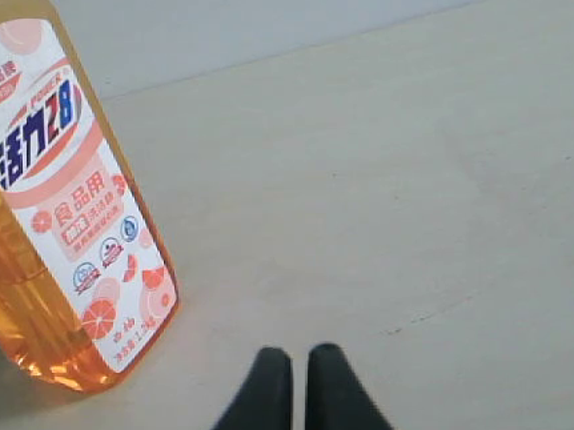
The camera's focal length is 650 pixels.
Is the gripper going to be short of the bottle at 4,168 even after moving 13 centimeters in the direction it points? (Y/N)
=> Y.
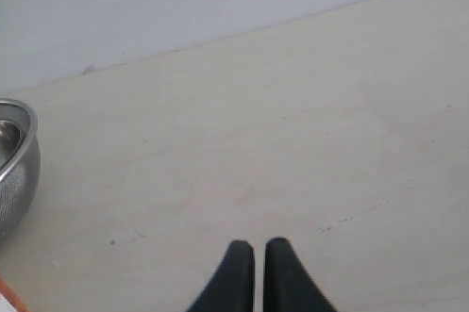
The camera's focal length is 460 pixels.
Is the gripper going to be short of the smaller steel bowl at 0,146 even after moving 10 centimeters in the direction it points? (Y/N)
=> Y.
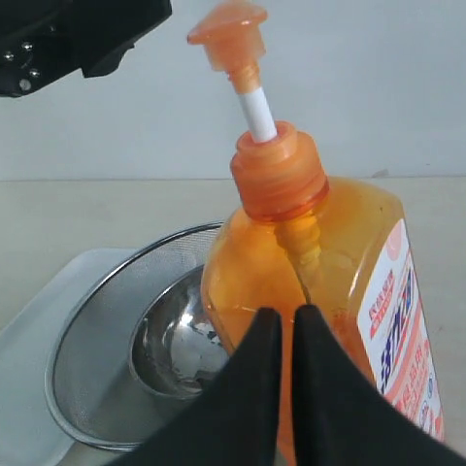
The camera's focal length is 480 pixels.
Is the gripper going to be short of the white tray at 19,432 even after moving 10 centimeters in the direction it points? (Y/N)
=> Y.
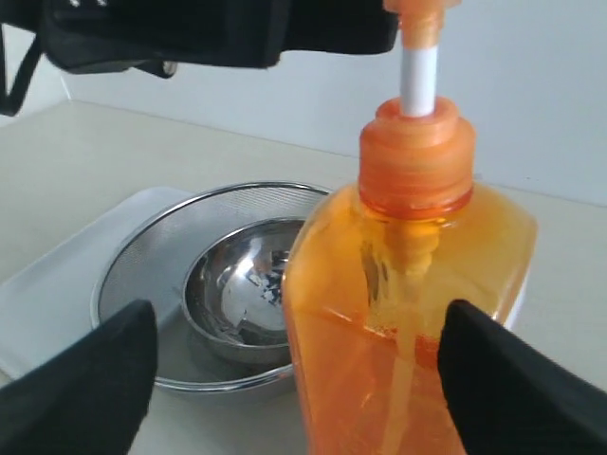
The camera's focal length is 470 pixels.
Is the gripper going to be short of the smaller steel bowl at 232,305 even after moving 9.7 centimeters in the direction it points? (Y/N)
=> Y.
